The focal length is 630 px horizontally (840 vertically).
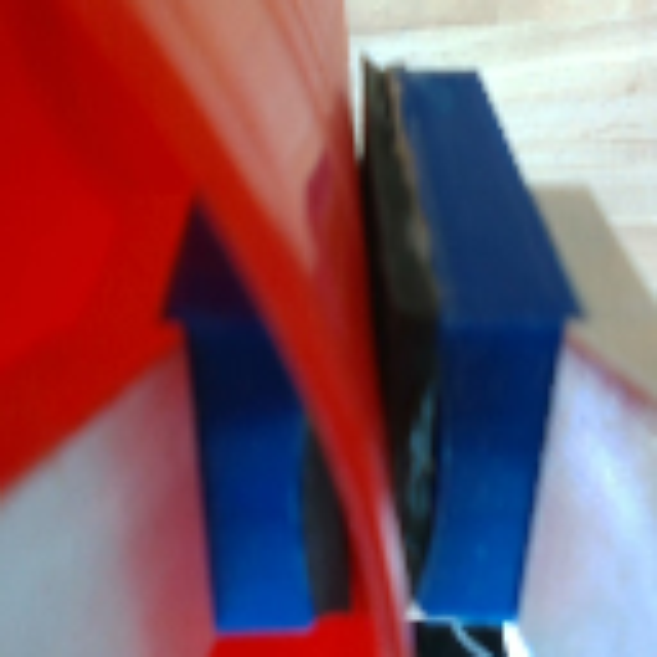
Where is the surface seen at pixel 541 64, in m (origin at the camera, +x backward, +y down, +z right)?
(-0.371, -0.114, 0.123)

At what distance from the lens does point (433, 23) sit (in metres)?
0.37

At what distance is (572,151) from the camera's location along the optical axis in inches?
15.53

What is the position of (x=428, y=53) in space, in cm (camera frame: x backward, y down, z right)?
(-37.6, -12.1, 5.9)

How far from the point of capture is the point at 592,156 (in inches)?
15.54

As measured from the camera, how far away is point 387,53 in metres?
0.38

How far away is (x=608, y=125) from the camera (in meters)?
0.38

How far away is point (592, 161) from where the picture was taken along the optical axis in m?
0.40

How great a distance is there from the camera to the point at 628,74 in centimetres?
36.8

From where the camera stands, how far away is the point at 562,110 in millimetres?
383

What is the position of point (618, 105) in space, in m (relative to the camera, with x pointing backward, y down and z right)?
(-0.378, -0.098, 0.170)

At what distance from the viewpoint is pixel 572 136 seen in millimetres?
390
